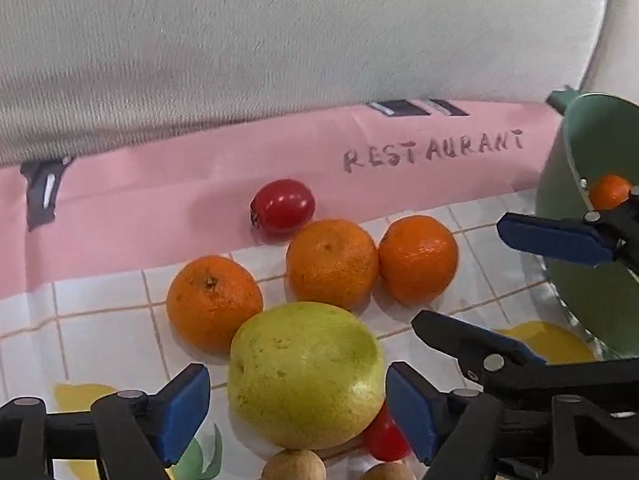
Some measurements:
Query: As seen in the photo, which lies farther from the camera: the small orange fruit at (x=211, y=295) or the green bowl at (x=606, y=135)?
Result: Looks like the green bowl.
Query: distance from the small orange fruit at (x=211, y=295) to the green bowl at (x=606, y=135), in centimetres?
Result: Straight line: 31 centimetres.
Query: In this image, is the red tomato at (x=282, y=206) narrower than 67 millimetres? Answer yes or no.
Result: yes
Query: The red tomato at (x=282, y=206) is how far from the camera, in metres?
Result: The depth is 0.25 metres.
